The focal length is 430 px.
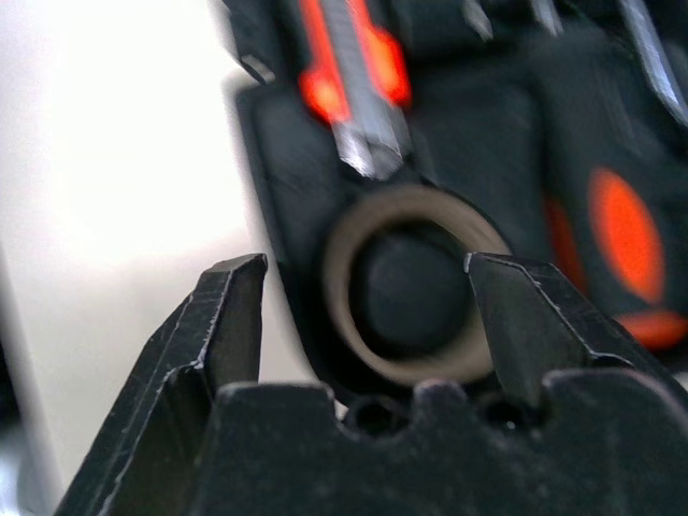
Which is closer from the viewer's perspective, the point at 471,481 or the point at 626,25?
the point at 471,481

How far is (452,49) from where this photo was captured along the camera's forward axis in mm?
128

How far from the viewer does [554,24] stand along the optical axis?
127mm

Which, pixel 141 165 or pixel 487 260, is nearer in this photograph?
pixel 487 260

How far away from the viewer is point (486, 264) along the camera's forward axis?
0.11 metres

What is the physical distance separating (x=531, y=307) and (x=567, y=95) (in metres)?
0.08

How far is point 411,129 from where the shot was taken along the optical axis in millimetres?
125

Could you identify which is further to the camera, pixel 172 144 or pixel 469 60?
pixel 172 144

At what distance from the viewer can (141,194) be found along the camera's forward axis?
156 millimetres

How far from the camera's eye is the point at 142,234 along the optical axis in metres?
0.15

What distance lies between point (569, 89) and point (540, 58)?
0.52 inches

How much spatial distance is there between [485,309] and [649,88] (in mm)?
82

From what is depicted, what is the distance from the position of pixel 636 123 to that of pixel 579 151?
0.02 meters

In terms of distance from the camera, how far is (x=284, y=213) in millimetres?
131

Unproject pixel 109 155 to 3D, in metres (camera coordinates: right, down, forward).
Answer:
(-0.089, -0.039, 0.162)

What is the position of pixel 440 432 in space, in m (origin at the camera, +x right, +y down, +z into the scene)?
(0.013, 0.022, 0.053)

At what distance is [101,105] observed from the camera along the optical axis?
167mm

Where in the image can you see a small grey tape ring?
(414, 290)
